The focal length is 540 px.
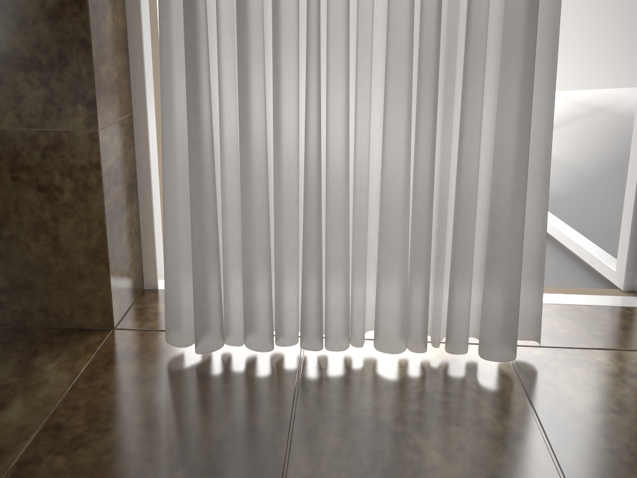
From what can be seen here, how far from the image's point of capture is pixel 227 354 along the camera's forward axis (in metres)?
0.94

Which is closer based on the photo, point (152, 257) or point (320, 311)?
point (320, 311)

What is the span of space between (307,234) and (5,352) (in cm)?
54

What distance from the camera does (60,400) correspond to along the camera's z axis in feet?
2.77

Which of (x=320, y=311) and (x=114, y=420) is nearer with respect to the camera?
(x=114, y=420)

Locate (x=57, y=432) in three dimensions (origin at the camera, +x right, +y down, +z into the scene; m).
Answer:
(-0.35, 0.25, 0.79)

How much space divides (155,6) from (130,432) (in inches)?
30.0

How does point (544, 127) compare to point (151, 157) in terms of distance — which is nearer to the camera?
point (544, 127)

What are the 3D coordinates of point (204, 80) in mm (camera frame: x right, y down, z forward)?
(-164, -222, 744)

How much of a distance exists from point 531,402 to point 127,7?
0.90m

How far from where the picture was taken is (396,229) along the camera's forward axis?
2.70ft

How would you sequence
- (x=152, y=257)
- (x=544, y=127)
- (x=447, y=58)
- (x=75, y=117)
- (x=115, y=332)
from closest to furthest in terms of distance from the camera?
1. (x=447, y=58)
2. (x=544, y=127)
3. (x=75, y=117)
4. (x=115, y=332)
5. (x=152, y=257)

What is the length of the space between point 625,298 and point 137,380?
903 millimetres

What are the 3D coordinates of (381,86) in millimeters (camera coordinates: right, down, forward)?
(95, -225, 783)

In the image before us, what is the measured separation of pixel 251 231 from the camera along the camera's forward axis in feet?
2.72

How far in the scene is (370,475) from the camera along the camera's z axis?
732mm

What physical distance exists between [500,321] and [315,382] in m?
0.29

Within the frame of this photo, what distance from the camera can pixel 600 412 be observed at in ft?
2.72

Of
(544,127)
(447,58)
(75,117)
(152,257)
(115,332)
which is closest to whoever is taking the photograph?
(447,58)

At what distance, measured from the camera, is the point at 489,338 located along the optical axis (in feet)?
2.87

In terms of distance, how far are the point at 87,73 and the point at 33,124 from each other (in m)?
0.13

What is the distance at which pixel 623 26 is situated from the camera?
3.34 ft

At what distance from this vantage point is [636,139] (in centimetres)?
101
